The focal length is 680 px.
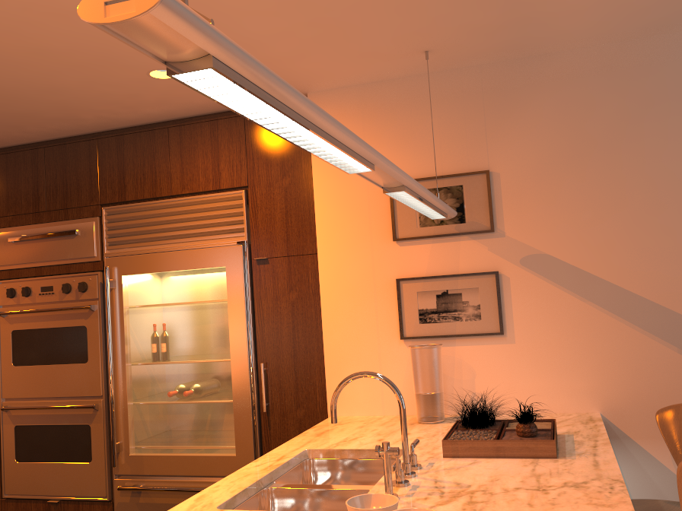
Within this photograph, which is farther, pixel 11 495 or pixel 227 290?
pixel 11 495

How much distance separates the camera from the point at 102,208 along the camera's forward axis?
393 centimetres

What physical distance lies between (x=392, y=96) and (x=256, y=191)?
0.88 meters

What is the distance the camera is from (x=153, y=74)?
314 cm

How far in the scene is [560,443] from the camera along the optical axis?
8.18ft

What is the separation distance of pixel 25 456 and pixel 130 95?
7.38ft

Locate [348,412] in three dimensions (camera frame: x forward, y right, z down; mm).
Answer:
(3395, 36, 789)

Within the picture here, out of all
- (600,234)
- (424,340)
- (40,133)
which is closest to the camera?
(600,234)

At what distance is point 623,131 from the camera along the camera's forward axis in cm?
306

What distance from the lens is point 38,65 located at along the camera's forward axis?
2900 millimetres

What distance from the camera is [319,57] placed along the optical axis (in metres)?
3.03

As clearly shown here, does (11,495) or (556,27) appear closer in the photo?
(556,27)

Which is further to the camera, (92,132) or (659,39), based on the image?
(92,132)

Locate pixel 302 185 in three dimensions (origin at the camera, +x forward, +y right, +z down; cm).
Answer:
(356, -20, -37)

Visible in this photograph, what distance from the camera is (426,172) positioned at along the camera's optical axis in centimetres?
333

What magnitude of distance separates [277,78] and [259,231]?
2.56 meters

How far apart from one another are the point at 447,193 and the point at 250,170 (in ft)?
3.57

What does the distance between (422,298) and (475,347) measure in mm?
342

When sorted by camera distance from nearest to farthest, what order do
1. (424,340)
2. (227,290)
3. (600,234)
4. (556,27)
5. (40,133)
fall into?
(556,27) < (600,234) < (424,340) < (227,290) < (40,133)

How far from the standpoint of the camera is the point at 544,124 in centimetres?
317

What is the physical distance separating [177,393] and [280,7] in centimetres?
219

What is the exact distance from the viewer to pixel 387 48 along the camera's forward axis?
9.76 ft

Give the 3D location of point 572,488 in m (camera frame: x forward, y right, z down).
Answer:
(1.93, 0.66, 0.67)
